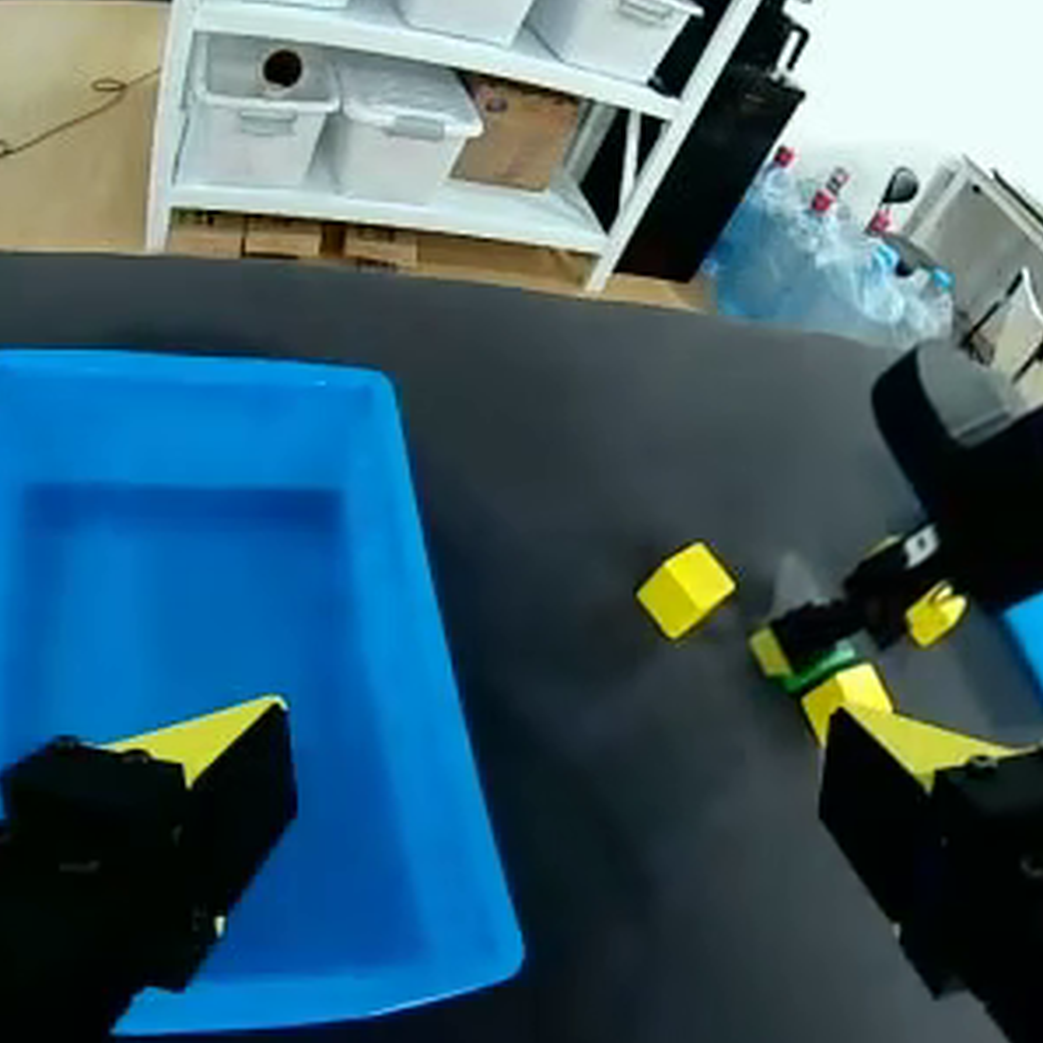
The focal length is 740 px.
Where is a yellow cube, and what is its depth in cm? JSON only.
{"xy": [687, 582], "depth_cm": 34.1}
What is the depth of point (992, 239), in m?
2.523
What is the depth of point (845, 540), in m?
0.459
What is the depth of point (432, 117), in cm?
139.2
